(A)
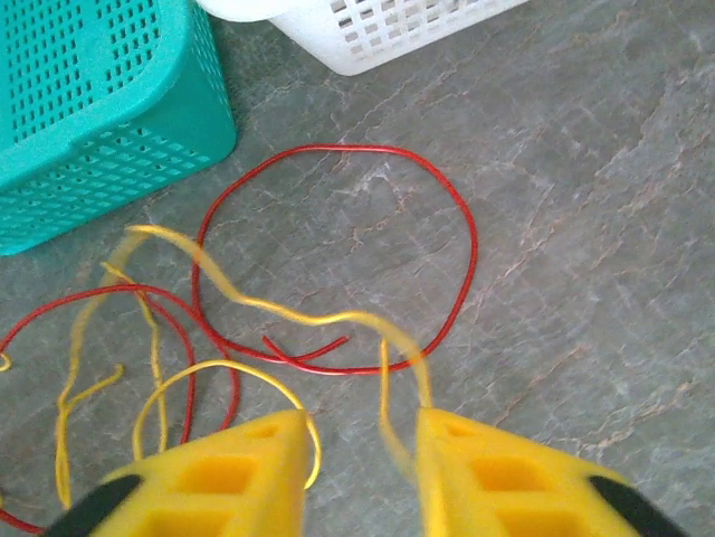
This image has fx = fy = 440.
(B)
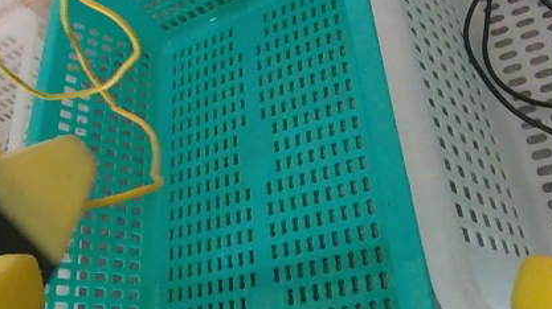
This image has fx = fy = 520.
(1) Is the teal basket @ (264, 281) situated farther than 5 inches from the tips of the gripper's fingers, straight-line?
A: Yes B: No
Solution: A: Yes
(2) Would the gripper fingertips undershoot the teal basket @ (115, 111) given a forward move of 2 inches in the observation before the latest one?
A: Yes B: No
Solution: A: Yes
